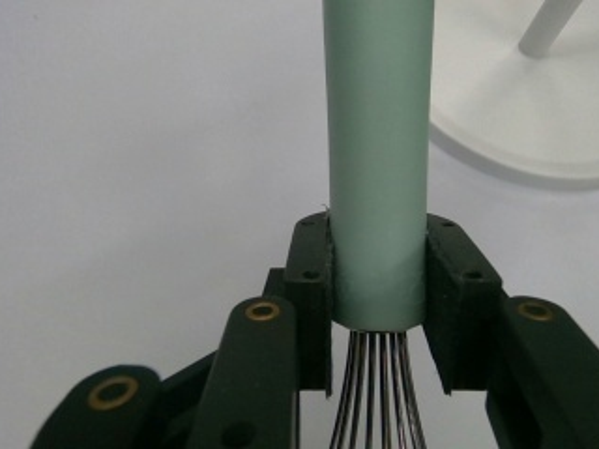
> quick check: the spot at pixel (569, 72) or the pale green handle closer to cam?
pale green handle
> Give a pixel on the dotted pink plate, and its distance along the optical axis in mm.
Can't see any dotted pink plate.
> Can you tell how far the spot at pixel (562, 23) is from the camera? (Unit: mm) Just the number.
239
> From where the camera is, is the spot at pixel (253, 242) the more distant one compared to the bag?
Bag not visible.
